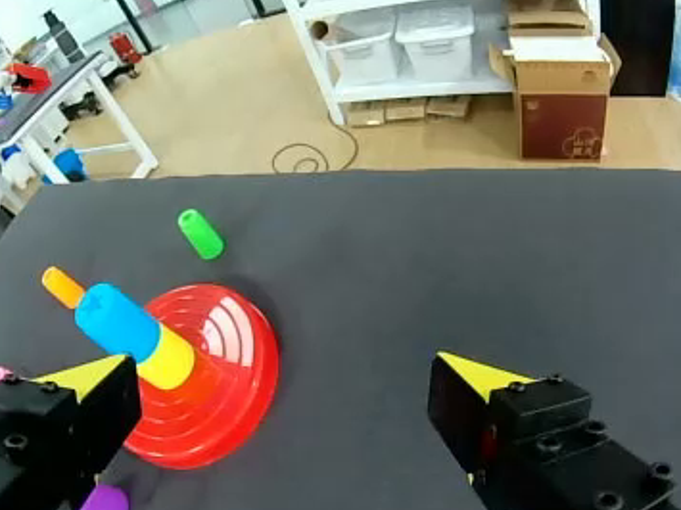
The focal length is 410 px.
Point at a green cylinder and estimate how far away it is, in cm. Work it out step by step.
Position in the image: (202, 236)
Edge pixels: (183, 211), (217, 255)
Apparent size = sqrt((217 - 183)^2 + (255 - 211)^2) = 56 px
Physical size ≈ 5.8 cm
Depth = focal length * physical size / apparent size = 410 * 5.8 / 56 = 42.5 cm
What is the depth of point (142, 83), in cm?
351.5
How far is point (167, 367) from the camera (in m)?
0.29
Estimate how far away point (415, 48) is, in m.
1.41
